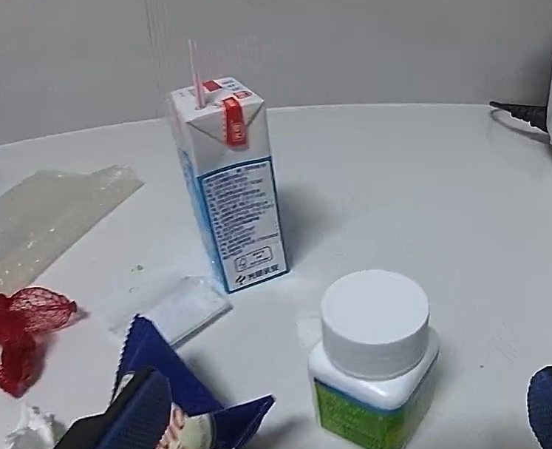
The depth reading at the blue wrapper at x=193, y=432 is 14.4 cm.
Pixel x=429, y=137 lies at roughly 42.1 cm from the camera.
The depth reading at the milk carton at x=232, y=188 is 23.4 cm.
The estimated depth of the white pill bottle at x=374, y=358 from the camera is 13.6 cm.
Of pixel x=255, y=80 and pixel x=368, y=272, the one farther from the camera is pixel x=255, y=80.
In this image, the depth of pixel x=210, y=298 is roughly 24.8 cm.
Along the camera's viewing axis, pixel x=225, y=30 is 49.1 cm out.
